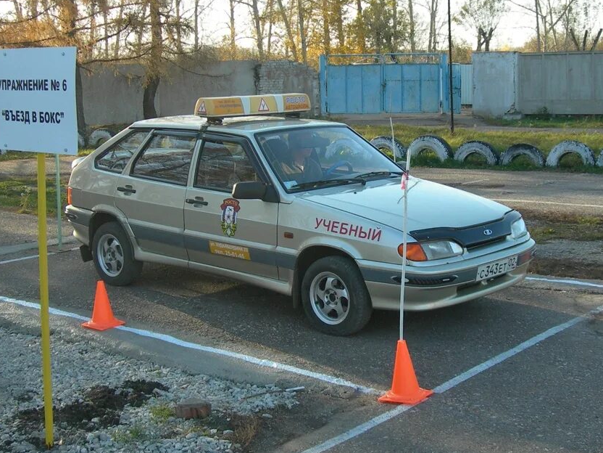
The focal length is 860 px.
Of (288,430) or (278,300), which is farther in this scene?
(278,300)

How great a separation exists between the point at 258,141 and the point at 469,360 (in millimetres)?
2763

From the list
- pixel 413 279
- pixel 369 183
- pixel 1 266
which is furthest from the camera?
pixel 1 266

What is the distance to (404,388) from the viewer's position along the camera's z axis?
5677 mm

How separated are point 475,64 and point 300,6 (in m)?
21.1

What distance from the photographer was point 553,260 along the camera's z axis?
958cm

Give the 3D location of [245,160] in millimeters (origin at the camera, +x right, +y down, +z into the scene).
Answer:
(-502, -596, 7751)

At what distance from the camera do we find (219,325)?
25.1 feet

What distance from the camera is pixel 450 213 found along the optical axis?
6992 millimetres

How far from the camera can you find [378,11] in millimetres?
47048

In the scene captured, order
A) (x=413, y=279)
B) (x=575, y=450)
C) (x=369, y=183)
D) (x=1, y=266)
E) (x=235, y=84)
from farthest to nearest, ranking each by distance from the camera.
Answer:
(x=235, y=84), (x=1, y=266), (x=369, y=183), (x=413, y=279), (x=575, y=450)

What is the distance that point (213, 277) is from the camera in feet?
30.8

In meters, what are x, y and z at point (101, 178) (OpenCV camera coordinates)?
(-2.07, -0.50, 9.01)

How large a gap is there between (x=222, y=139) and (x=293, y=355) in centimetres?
232

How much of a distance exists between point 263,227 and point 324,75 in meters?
27.2

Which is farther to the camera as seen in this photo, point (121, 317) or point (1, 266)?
point (1, 266)

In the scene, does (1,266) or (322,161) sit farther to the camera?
(1,266)

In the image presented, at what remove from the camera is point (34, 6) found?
24.0m

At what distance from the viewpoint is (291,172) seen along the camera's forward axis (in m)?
7.66

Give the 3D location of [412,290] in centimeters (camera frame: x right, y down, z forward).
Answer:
(86, 50, 663)

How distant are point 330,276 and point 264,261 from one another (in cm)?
71

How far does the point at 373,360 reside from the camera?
653 cm

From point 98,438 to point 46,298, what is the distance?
90 centimetres
